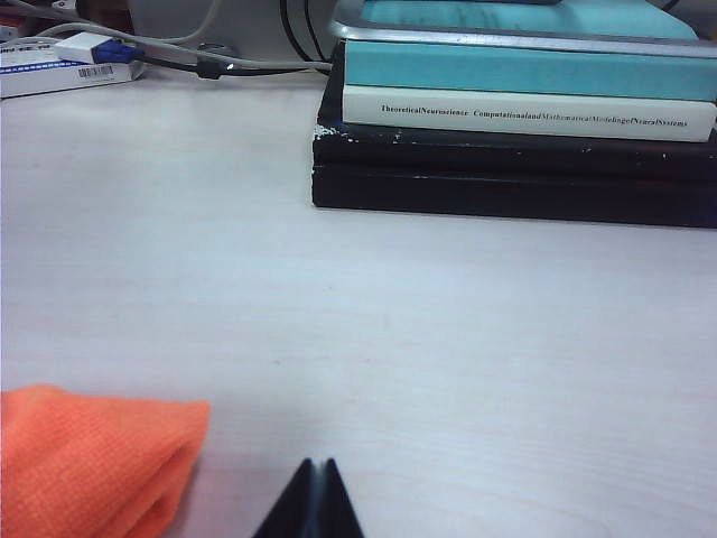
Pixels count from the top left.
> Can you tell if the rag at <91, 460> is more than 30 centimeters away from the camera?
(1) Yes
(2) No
2
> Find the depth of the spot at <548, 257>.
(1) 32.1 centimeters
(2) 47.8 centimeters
1
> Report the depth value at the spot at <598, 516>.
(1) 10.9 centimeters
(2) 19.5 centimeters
2
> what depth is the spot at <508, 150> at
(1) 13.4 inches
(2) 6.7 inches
1
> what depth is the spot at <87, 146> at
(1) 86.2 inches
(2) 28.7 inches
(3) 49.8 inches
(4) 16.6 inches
4
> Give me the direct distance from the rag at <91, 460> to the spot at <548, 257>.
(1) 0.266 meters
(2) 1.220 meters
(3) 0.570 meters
1
